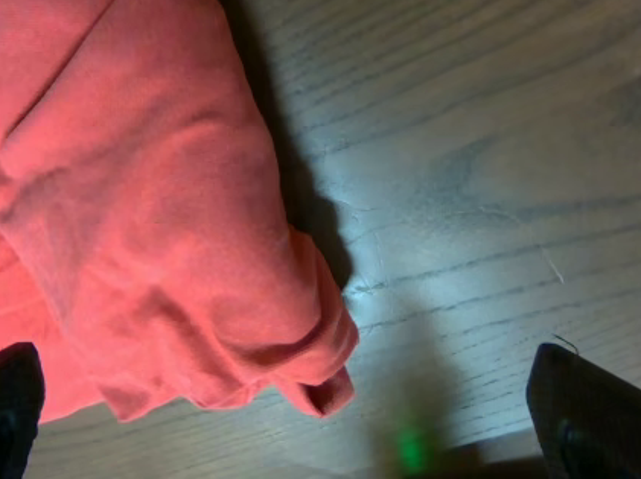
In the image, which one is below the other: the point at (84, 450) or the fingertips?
The point at (84, 450) appears below the fingertips in the image.
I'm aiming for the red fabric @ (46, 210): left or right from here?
It's left for the red fabric @ (46, 210).
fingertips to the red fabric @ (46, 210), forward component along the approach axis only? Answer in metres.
Something like 0.086m.
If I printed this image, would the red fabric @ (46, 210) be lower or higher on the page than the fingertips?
In the image, the red fabric @ (46, 210) appears higher than the fingertips.
